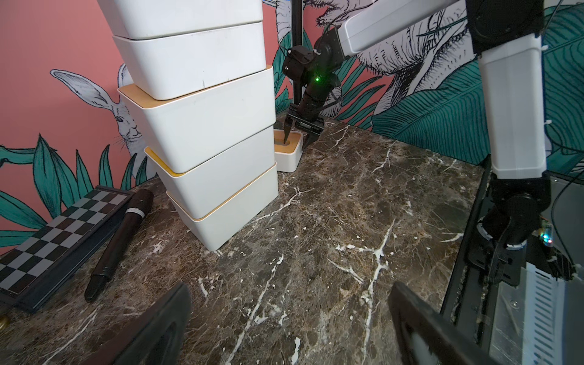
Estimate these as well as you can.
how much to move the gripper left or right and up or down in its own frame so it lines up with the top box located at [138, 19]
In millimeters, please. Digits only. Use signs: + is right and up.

-147, 127

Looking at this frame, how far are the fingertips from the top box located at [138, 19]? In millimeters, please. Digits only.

269

